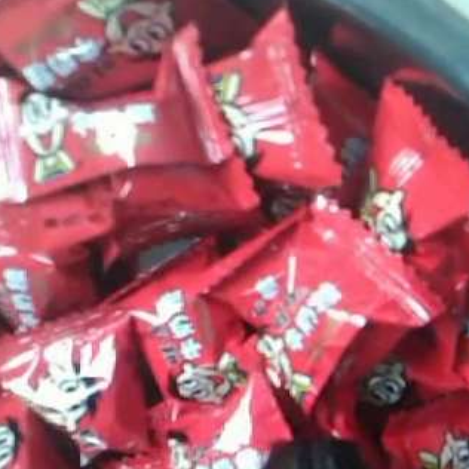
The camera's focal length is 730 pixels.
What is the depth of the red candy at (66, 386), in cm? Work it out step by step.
Actual size ~ 2.6 cm
Endpoints: (51, 324), (84, 454)
Apparent size = sqrt((84 - 51)**2 + (454 - 324)**2) = 134 px
Distance from the camera = focal length * actual size / apparent size = 730 * 2.6 / 134 = 14.2 cm
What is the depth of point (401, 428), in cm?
13.6
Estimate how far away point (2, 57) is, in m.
0.123
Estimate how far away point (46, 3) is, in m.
0.113
